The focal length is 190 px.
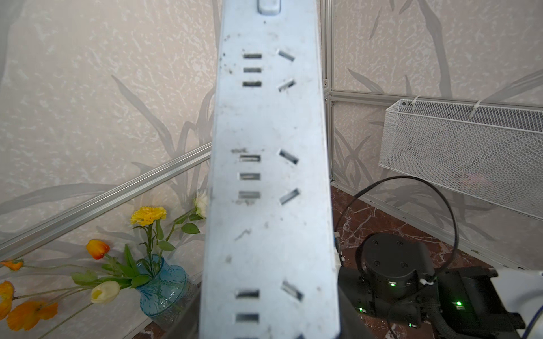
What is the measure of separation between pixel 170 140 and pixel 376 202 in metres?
0.821

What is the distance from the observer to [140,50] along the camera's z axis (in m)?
0.394

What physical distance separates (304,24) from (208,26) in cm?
47.9

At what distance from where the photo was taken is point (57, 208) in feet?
1.272

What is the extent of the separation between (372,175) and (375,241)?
0.639m

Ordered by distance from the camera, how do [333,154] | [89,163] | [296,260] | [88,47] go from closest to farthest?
[296,260], [88,47], [89,163], [333,154]

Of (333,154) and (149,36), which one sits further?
(333,154)

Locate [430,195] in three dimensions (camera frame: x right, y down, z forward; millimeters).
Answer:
(563, 90, 667)

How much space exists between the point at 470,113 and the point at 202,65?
0.678m

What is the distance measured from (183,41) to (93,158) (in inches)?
12.14

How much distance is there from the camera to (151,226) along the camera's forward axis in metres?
0.475

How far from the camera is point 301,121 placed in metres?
0.077

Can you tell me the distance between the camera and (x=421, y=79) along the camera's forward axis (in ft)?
1.794

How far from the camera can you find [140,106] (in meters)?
0.424

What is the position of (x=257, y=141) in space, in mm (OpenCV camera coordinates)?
(-5, -10, 74)

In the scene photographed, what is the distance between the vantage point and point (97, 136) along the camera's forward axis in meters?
0.394

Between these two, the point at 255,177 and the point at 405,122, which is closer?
the point at 255,177

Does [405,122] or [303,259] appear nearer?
[303,259]

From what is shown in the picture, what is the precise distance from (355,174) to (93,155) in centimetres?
90.6

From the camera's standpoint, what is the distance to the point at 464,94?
49.3 centimetres

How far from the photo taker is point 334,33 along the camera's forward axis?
677 mm

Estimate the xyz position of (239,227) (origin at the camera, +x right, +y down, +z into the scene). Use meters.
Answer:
(-0.011, 0.019, 0.067)

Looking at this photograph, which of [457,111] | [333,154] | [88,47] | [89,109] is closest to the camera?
[88,47]
